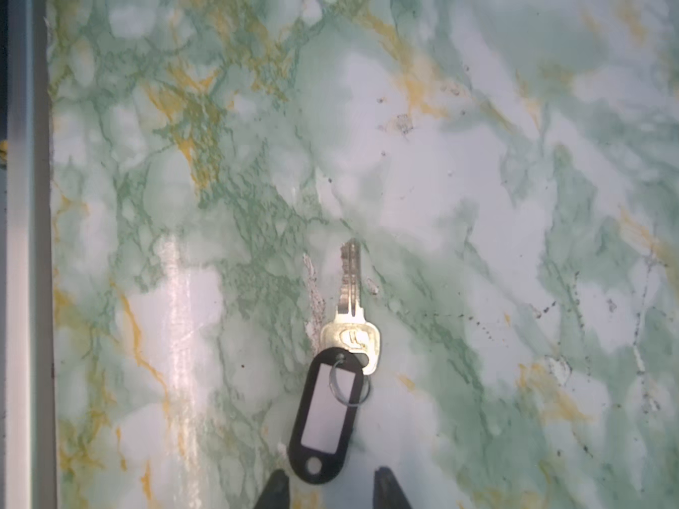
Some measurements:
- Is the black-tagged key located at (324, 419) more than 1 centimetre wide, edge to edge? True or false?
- true
